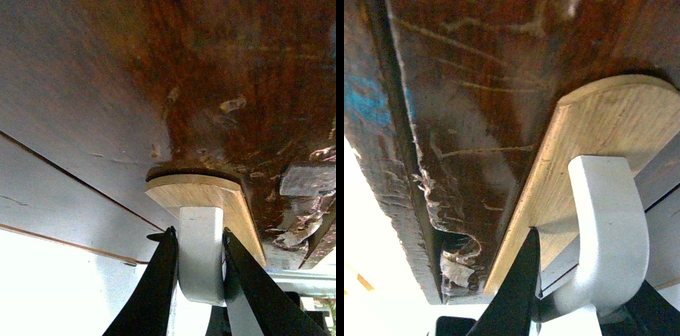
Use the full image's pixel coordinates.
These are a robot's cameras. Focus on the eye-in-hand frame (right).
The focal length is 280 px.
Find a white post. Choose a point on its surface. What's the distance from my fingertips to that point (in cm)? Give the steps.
Where the fingertips would meet: pixel (550, 234), depth ≈ 10.0 cm
White post: pixel (609, 224), depth ≈ 5.9 cm
Ahead = object depth - fingertip depth = 5.9 - 10.0 = -4.1 cm
Right of the fingertips ≈ 0.9 cm
Down from the fingertips ≈ -1.1 cm
Distance = sqrt(ahead^2 + right^2 + down^2) = sqrt((-4.1)^2 + 0.9^2 + (-1.1)^2) = 4.3 cm
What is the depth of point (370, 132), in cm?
6.1
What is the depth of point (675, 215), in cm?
11.7
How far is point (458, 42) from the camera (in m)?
0.044
